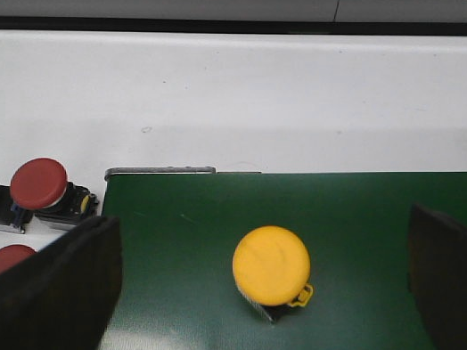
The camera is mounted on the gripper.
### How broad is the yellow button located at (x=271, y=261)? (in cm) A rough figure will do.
about 4 cm

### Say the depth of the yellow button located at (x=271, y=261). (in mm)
about 240 mm

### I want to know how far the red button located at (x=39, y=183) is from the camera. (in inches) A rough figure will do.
about 12 in

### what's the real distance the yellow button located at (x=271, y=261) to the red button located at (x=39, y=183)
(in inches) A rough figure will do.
about 7 in

